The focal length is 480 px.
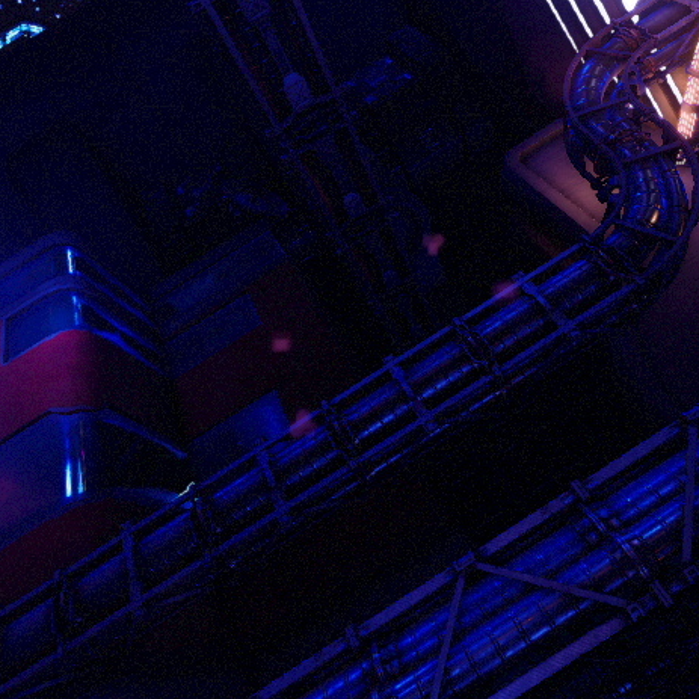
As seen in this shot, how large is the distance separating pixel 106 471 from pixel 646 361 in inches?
937

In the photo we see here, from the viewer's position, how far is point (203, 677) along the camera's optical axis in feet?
63.1

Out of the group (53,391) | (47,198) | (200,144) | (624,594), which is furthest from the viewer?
(200,144)

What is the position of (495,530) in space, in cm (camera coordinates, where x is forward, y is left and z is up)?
(3076, -934, -1132)

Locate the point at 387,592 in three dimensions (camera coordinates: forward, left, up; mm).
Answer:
(21185, -1679, -10260)

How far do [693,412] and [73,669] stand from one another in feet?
61.6

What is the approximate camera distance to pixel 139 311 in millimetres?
35641

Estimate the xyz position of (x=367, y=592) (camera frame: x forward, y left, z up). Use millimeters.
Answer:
(21477, -855, -10375)

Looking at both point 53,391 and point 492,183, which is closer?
point 53,391

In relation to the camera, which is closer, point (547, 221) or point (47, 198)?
point (547, 221)

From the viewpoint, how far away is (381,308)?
23954mm

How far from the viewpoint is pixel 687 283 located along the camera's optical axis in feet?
66.7

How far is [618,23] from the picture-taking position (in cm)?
1929

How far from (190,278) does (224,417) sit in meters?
13.4

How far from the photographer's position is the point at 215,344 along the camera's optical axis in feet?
109

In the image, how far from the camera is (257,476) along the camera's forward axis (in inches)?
620

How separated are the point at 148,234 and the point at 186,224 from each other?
4.43 m

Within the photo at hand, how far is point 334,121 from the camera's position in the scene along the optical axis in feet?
53.3

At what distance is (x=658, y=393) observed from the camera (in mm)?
18374

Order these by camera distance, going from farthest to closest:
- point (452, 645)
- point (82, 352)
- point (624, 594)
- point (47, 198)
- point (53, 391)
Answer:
point (47, 198), point (82, 352), point (53, 391), point (624, 594), point (452, 645)

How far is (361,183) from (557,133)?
1568cm

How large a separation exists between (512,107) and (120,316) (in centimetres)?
4381

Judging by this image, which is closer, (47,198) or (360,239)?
(360,239)
